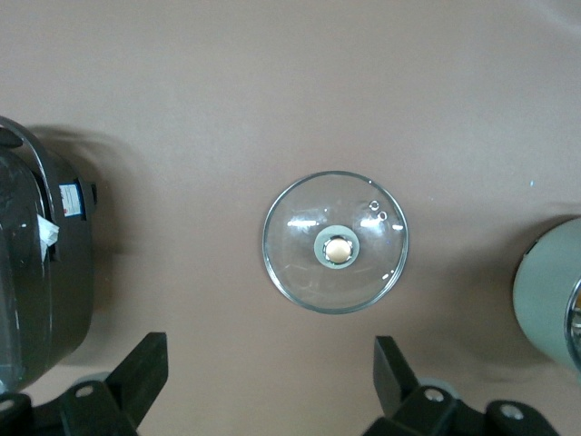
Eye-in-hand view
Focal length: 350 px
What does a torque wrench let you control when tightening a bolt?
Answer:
It lets you control how much turning force is applied to the bolt.
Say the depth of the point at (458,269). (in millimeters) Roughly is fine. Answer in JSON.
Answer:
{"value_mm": 588}
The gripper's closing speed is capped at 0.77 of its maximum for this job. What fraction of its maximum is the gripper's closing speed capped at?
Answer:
The closing speed is capped at 0.77 of its maximum.
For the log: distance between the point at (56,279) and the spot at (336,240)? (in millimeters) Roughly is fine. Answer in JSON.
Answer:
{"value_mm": 392}
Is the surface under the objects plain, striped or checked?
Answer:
Plain
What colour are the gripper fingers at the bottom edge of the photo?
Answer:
The gripper fingers are black.
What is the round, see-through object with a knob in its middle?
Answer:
It is a glass lid for a pot or pan.
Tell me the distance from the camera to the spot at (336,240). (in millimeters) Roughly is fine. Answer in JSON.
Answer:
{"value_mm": 526}
